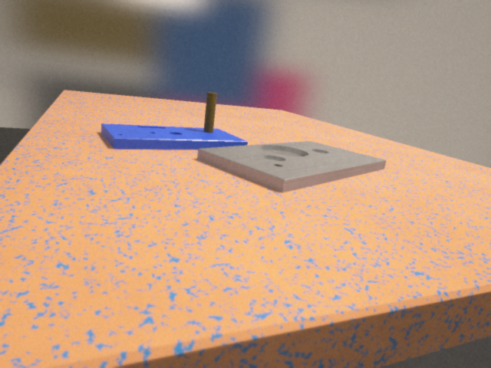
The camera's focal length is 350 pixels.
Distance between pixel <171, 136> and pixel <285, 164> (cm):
12
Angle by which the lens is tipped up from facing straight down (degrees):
73
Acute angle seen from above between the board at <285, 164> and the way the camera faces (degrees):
42
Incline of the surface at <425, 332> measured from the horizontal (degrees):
90
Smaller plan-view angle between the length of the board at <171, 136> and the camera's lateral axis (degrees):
29
